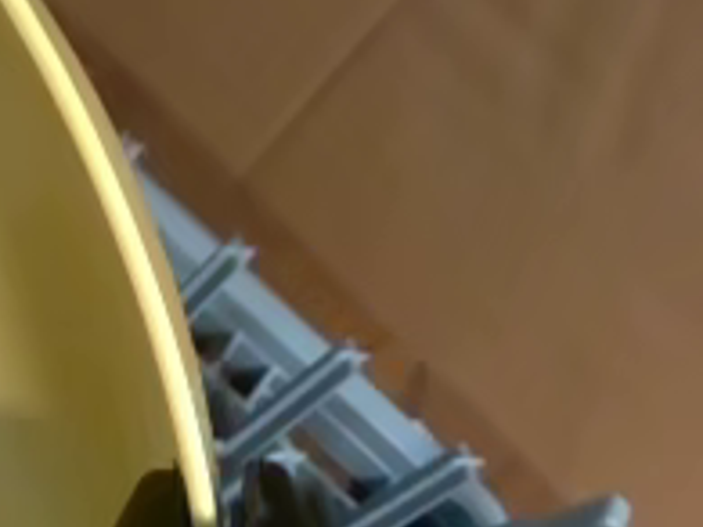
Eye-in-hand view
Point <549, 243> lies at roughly 50.8 centimetres from the camera.
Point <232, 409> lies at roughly 45.3 centimetres from the camera.
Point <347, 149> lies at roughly 52.5 centimetres from the camera.
